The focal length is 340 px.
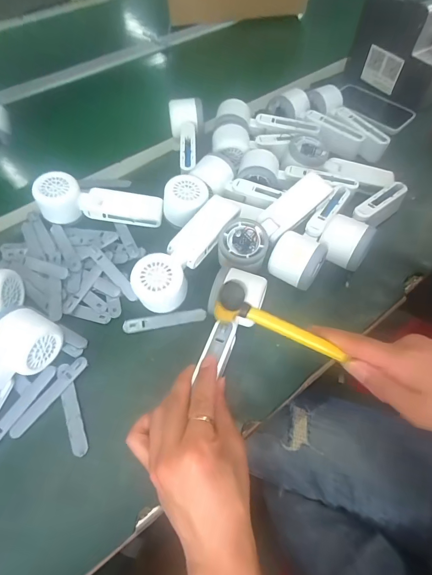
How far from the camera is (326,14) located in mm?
1023

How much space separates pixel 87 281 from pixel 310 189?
0.305 m

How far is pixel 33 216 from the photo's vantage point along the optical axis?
1.537ft

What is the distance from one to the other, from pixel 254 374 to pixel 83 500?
19.3 centimetres

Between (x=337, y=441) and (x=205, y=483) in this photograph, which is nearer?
(x=205, y=483)

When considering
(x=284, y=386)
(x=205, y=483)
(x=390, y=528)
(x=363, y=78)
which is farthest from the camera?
(x=363, y=78)

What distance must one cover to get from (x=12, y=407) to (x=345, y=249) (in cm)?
40.4

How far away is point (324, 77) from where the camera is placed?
0.695m

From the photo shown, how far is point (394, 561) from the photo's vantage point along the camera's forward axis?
1.191ft

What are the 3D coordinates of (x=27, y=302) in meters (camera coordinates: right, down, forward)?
(-0.228, 0.018, 0.410)

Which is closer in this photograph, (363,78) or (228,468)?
(228,468)

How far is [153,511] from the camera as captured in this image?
299 mm

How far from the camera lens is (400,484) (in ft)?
1.293

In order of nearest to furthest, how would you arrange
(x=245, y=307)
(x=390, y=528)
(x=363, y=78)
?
(x=245, y=307) < (x=390, y=528) < (x=363, y=78)

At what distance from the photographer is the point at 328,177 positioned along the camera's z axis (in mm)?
471

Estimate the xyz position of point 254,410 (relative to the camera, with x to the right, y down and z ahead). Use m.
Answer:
(0.038, 0.125, 0.343)

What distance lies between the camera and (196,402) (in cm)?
29.3

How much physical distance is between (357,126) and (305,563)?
604 mm

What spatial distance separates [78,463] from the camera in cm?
31.7

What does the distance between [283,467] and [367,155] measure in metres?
0.476

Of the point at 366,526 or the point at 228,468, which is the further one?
the point at 366,526

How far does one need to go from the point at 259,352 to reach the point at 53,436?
21.8 cm

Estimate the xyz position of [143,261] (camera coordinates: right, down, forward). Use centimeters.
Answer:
(-8.0, -2.8, 37.3)
